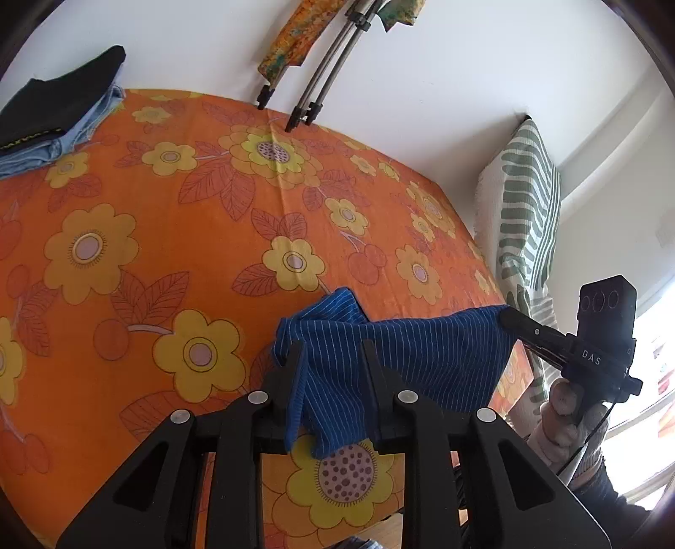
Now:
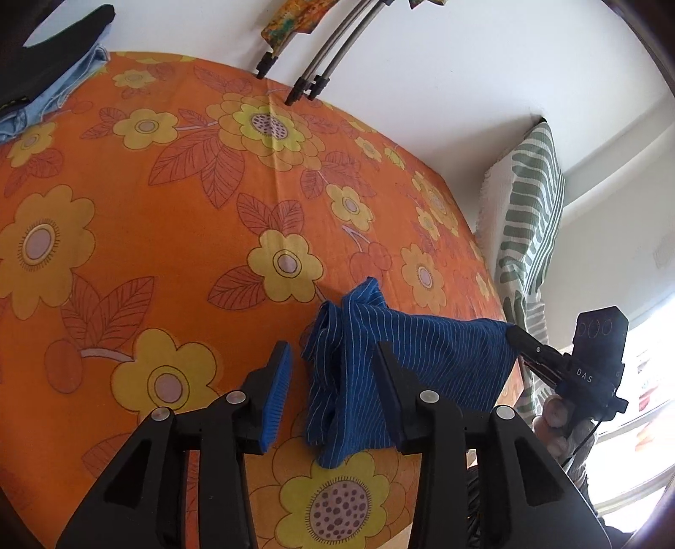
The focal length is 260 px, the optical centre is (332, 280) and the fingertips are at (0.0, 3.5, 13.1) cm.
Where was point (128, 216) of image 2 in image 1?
[164, 228]
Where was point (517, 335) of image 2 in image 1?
[512, 318]
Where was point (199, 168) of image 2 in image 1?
[218, 190]
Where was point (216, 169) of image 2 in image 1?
[232, 190]
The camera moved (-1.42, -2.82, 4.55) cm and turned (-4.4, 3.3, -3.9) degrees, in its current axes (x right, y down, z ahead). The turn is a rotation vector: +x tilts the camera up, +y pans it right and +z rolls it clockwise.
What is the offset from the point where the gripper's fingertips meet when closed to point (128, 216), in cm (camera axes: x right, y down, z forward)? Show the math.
In image 1: (164, 228)
Lens distortion: significant, but it mostly cancels in the depth
With the camera's turn undone = (164, 228) rotated by (4.4, -3.3, 3.9) degrees = (143, 192)
Shift in y = 192 - 216 = -24 px
Pixels from centre = 192 - 280 = -88 px
Depth = (focal length * move down - pixels from centre * move ahead) / shift = (260 * (-2.82) - (-88) * 4.55) / (-24) = (-733.2 - (-400.4)) / (-24) = -332.8 / (-24) = 13.9 cm
Right of the camera: about -14.6 cm
Down from the camera: about -4.6 cm
From the fingertips = (right, down, depth) - fingertips = (-14.6, -4.6, 13.9) - (0.0, 3.5, 13.1) = (-14.6, -8.1, 0.8) cm
Between the fingers? no
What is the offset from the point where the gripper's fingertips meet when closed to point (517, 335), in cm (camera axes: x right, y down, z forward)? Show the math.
In image 1: (512, 318)
Lens distortion: too large to triangulate
Depth by eye: about 20.0 cm
Right of the camera: about 17.8 cm
Down from the camera: about 5.3 cm
From the fingertips = (right, down, depth) - fingertips = (17.8, 5.3, 20.0) - (0.0, 3.5, 13.1) = (17.8, 1.8, 6.9) cm
Between the fingers? no
